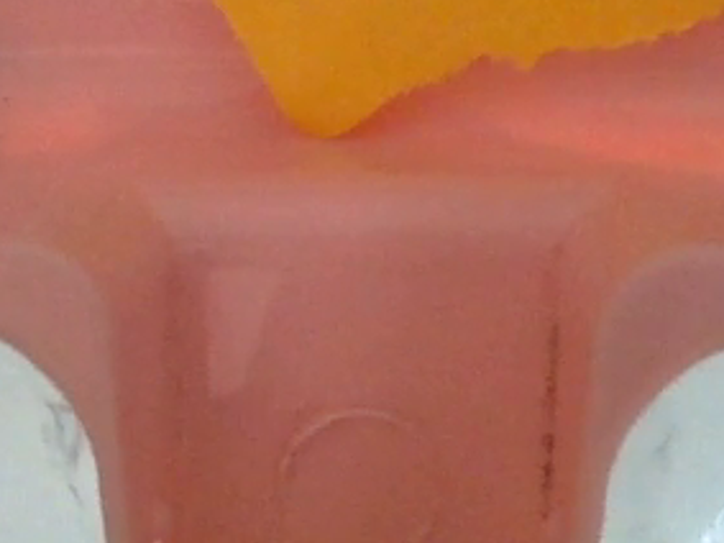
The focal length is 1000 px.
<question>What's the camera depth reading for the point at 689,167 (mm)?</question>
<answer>64 millimeters</answer>
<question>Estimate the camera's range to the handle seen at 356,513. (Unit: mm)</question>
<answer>59 millimeters</answer>
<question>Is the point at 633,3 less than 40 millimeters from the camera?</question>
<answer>No</answer>
